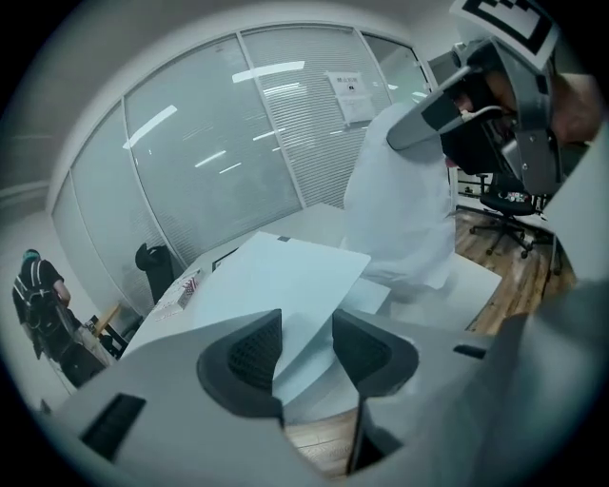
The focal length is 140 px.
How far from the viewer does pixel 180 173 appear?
735 mm

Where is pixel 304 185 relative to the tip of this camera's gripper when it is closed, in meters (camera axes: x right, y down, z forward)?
(-0.019, -0.443, 0.871)

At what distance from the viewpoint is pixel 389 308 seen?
0.608ft

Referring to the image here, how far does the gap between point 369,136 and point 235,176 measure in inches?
37.18

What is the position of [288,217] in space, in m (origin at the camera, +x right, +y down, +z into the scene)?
(-0.116, -0.154, 0.931)

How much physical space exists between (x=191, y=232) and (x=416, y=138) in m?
1.225

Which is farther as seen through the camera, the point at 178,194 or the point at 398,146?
the point at 178,194

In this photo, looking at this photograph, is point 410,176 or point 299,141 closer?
point 410,176

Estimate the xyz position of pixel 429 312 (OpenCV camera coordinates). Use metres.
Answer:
(0.172, 0.100, 0.151)

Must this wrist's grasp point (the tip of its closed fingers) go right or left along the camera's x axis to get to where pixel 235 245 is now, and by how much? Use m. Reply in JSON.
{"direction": "left", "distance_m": 0.416}

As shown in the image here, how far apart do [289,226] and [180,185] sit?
0.840 m

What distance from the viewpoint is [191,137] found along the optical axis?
0.676 metres

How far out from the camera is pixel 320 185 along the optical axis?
100.6 centimetres

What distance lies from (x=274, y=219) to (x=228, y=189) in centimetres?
37.4

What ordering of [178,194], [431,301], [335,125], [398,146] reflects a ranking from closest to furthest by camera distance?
[398,146]
[431,301]
[178,194]
[335,125]

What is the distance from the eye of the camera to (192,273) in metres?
0.523

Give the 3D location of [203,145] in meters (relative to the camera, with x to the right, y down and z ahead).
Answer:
(-0.680, -0.631, 0.719)

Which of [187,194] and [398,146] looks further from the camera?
[187,194]

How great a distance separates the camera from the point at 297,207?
1.019m

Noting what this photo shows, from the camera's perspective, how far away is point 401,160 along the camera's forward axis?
11.7 cm

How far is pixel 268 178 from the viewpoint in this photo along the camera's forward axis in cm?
90.6

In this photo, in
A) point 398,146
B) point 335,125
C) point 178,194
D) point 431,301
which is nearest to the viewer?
point 398,146

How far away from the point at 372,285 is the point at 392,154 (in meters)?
0.154

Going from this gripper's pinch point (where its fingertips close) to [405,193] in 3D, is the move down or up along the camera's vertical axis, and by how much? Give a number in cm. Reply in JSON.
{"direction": "up", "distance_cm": 10.0}

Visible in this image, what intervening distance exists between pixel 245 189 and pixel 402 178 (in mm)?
963

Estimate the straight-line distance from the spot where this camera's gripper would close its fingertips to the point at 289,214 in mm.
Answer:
943

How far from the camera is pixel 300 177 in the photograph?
95.4 centimetres
